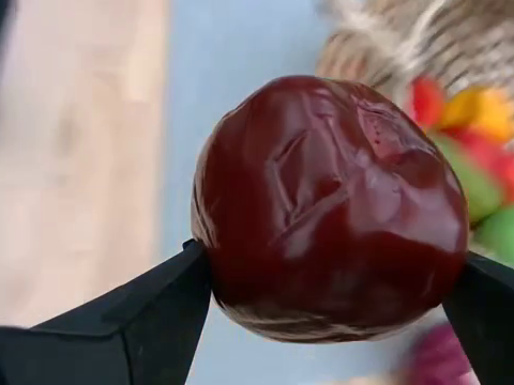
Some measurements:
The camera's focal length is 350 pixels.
**Question:** Is the dark red apple's center x pixel coordinate less than the fruit located at <216, 266>'s?
**Answer:** no

**Question:** If a reach ended at the fruit located at <216, 266> instead of the dark red apple, which way must the arm go to fix it, left or right?
**Answer:** right

